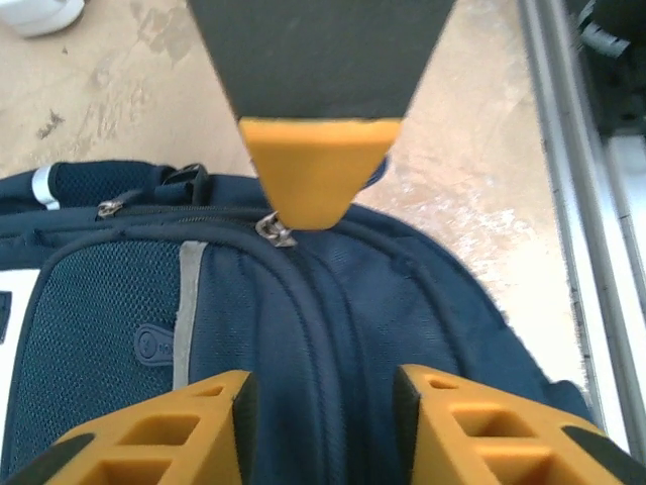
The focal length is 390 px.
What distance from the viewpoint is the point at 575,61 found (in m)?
0.318

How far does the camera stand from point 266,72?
2.92 inches

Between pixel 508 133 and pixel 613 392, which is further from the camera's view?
pixel 508 133

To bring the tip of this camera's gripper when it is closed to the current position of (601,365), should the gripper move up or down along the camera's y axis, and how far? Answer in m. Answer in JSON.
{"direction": "down", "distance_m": 0.040}

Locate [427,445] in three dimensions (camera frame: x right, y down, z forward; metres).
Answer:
(0.019, 0.035, 0.067)

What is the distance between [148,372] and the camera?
0.142 meters

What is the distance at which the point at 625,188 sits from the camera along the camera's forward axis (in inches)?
10.73

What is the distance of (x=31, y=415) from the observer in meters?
0.151

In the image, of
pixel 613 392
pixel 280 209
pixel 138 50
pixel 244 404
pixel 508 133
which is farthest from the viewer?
pixel 138 50

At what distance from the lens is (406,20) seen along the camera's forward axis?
0.218 ft

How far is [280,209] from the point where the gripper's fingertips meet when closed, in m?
0.045

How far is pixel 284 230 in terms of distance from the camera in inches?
4.70

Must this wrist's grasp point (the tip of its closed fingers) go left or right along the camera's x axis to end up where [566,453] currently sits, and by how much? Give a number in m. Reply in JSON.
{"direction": "right", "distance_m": 0.035}

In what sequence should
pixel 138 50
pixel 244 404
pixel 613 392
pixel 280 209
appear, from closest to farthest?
pixel 244 404
pixel 280 209
pixel 613 392
pixel 138 50

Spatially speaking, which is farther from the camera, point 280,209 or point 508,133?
point 508,133

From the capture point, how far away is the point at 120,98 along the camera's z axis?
1.220 feet

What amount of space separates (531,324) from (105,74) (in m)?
0.433

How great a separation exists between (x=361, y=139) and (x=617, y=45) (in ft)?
1.093

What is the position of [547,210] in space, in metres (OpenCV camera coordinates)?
(0.159, -0.020, 0.272)

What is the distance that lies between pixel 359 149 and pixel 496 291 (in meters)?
0.207

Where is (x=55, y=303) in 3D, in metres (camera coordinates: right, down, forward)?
(-0.108, 0.026, 0.160)

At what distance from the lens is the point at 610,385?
226 mm

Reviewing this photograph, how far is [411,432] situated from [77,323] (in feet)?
0.452

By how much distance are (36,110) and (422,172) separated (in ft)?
1.220

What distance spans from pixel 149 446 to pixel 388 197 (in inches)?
9.93

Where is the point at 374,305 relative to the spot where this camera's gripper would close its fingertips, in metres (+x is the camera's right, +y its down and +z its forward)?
(0.017, -0.013, 0.032)

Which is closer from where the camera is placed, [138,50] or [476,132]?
[476,132]
